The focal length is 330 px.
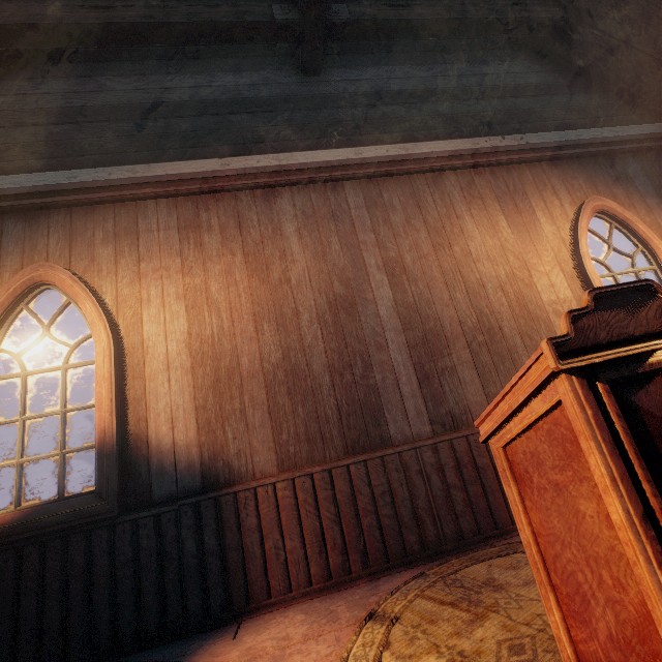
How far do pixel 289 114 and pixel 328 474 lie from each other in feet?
13.5

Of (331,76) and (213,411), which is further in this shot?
(331,76)

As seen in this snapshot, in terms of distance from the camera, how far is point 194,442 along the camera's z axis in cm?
275

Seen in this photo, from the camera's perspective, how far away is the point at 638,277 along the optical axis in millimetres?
3812

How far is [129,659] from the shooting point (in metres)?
2.14

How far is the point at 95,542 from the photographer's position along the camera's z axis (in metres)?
2.43

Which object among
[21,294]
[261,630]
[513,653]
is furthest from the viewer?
[21,294]

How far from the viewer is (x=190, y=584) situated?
2410 mm

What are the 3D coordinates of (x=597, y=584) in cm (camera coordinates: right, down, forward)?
(86, 82, 107)

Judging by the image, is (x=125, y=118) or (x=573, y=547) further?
(x=125, y=118)

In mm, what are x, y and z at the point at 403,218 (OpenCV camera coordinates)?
(817, -1257, 3707)

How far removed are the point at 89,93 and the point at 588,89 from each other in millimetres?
6697

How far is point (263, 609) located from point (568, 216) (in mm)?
5014

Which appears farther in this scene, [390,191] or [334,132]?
[334,132]

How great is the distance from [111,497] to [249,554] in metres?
1.13

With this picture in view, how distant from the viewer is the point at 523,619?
1.65 meters

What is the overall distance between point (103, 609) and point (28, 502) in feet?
12.1

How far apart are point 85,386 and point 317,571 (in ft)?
60.8

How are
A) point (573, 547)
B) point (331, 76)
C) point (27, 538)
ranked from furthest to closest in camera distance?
point (331, 76)
point (27, 538)
point (573, 547)

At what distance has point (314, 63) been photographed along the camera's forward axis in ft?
13.7

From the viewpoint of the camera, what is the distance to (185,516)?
254cm

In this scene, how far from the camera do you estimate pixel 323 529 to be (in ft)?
8.57

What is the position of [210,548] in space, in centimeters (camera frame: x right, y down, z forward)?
(-91, 164, 249)
